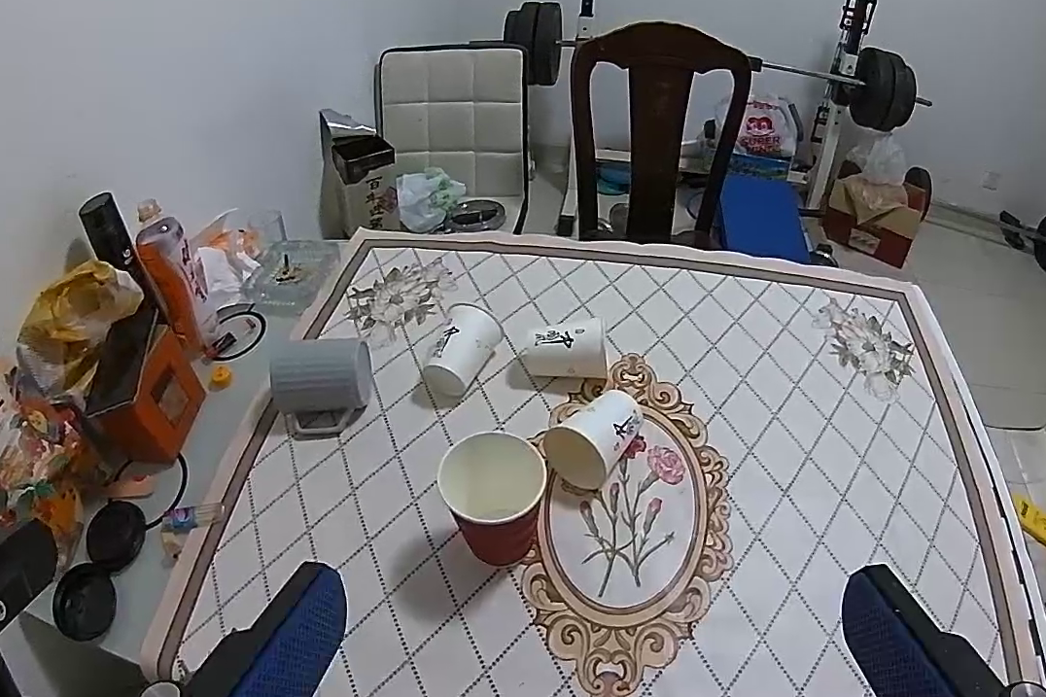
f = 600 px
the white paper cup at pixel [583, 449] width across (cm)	6.2
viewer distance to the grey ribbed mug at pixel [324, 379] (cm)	59.9
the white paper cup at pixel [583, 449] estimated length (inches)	4.2
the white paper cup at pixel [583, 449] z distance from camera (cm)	56.4
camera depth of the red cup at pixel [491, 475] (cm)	49.1
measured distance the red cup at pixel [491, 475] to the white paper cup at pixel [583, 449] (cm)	10.7
